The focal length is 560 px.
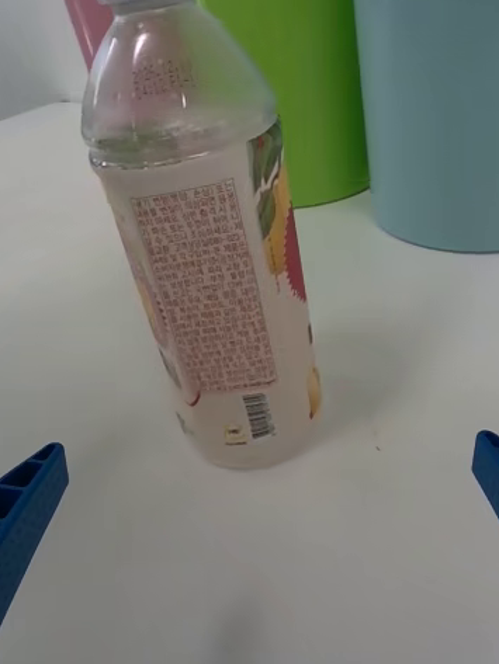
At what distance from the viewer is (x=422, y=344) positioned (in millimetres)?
288

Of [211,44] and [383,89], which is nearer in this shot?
[211,44]

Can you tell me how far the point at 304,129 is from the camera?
0.41 metres

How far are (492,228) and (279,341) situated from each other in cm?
19.7

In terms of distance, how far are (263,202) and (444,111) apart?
0.18 m

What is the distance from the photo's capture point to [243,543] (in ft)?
0.71

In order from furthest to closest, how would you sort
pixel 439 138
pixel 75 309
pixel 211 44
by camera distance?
pixel 75 309 > pixel 439 138 > pixel 211 44

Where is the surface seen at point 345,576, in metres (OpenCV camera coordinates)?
(0.034, 0.086, 0.198)

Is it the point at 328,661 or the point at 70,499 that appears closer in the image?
the point at 328,661

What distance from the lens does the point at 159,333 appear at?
0.702 ft

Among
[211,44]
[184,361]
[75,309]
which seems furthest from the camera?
[75,309]

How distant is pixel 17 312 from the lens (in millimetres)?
391

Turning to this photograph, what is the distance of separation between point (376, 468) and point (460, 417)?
0.05m

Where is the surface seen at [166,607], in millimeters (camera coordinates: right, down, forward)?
(-29, 97, 201)

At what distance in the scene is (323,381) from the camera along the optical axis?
0.28 meters

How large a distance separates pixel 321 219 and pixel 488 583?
0.976ft

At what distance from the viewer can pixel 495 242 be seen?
1.111 ft

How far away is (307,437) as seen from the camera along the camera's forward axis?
0.812ft

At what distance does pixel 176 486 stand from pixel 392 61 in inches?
10.15

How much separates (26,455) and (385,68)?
0.951 feet

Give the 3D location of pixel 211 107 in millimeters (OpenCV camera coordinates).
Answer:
(-11, -67, 162)

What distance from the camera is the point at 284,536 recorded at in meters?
0.21

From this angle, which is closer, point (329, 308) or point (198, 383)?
point (198, 383)
